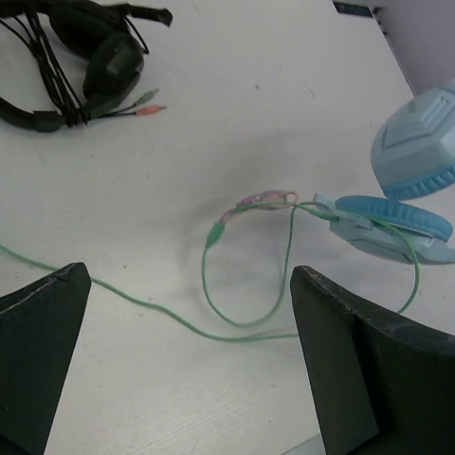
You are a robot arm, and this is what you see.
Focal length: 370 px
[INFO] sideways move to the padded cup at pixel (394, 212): right by 17.4 centimetres
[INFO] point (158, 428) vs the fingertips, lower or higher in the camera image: lower
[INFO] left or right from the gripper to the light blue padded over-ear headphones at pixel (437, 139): right
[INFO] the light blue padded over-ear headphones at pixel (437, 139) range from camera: 27.7 centimetres
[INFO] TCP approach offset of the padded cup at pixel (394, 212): 13.8 centimetres
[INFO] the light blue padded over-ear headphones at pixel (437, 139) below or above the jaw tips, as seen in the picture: above
